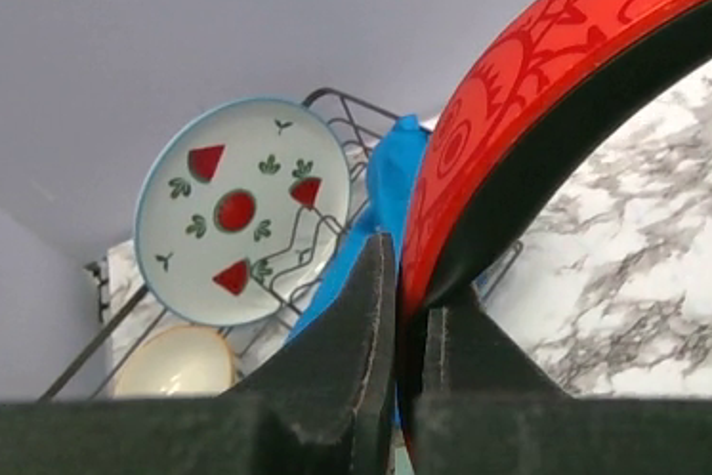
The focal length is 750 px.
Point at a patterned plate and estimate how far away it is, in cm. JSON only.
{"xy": [247, 195], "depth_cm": 64.6}
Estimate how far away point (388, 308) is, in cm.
10.8
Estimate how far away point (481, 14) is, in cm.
72.0
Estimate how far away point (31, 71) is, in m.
0.605
